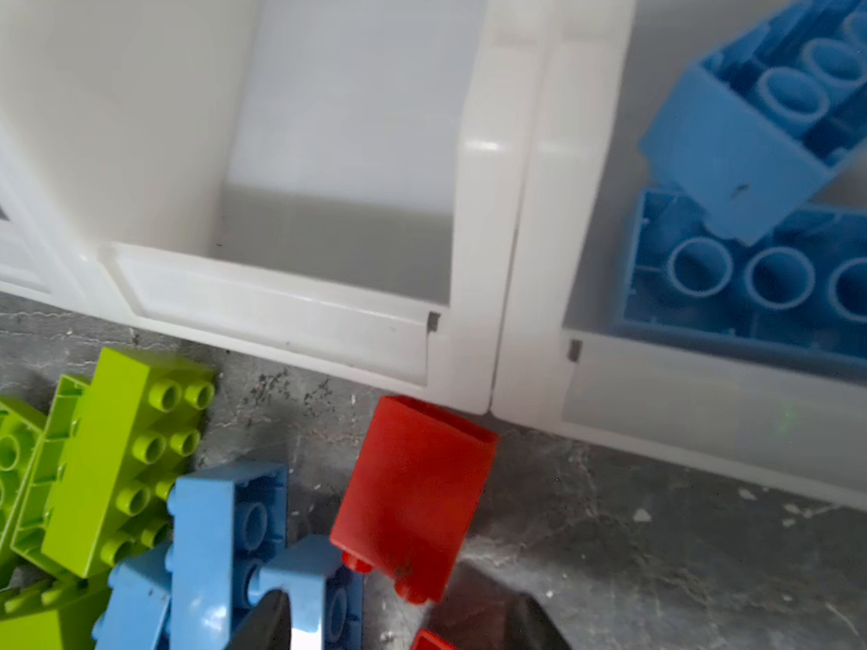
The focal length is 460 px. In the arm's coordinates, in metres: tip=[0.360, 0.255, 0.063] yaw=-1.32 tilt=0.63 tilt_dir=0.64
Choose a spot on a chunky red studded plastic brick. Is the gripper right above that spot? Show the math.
Chunky red studded plastic brick: at (415, 508)
Where the gripper would land: (419, 578)
Error right in the image ≈ -0.001 m
Error up in the image ≈ 0.016 m
Image right, in the arm's axes = (cos(yaw), sin(yaw)) = (cos(-1.32), sin(-1.32)) = (0.248, -0.969)
Image up, in the arm's axes = (-sin(yaw), cos(yaw)) = (0.969, 0.248)
Move = error right × image right + error up × image up = -0.001 × (0.248, -0.969) + 0.016 × (0.969, 0.248) = (0.015, 0.005) m
Target = tip + move = (0.360, 0.255) + (0.015, 0.005) = (0.375, 0.260) m
Distance to move = √(0.015² + 0.005²) = 0.016 m
Lined up (within 0.02 m)? 0.016 < 0.02, so yes
